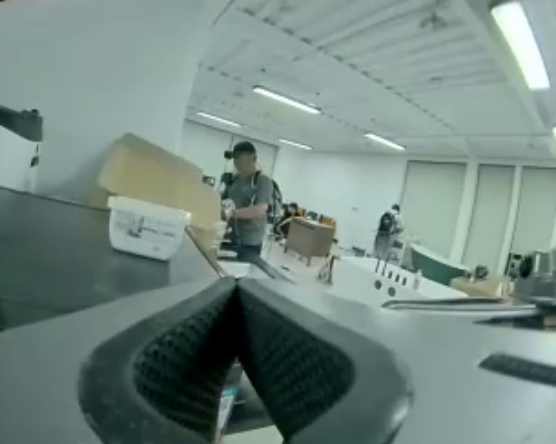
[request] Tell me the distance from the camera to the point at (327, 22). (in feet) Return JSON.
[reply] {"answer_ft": 6.8}
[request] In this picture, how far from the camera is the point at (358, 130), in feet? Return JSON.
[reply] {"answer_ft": 15.5}
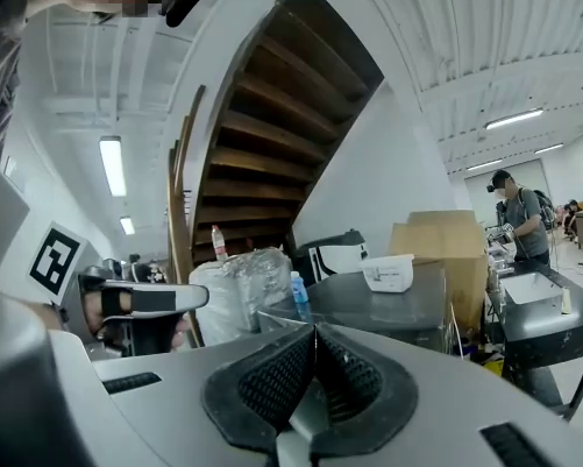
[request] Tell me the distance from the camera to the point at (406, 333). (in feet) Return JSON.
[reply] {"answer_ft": 0.8}
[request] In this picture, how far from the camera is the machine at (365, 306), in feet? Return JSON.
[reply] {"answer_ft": 1.3}
